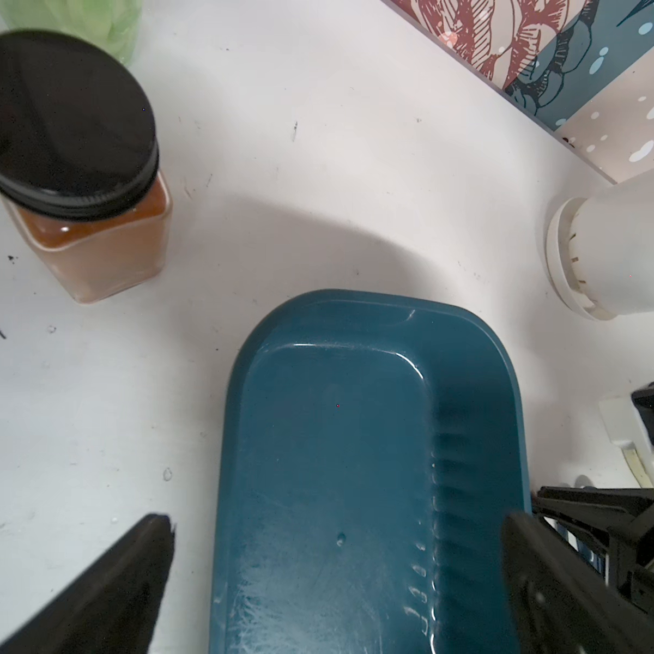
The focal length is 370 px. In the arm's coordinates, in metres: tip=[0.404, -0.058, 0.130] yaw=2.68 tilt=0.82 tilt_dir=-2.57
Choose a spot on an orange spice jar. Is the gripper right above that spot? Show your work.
Orange spice jar: at (51, 107)
Where the gripper would land: (233, 463)
Offset right in the picture ≈ -0.074 m
Offset up in the picture ≈ 0.096 m
Picture right, in the arm's axes = (cos(yaw), sin(yaw)) = (cos(2.68), sin(2.68)) = (-0.895, 0.445)
Picture up, in the arm's axes = (-sin(yaw), cos(yaw)) = (-0.445, -0.895)
Move = offset right · picture right + offset up · picture up = -0.074 · (-0.895, 0.445) + 0.096 · (-0.445, -0.895) = (0.024, -0.119) m
Goal = tip + move = (0.404, -0.058) + (0.024, -0.119) = (0.428, -0.177) m
Distance to move = √(0.024² + (-0.119)²) = 0.121 m
Lined up (within 0.02 m)? 0.121 ≥ 0.02, so no
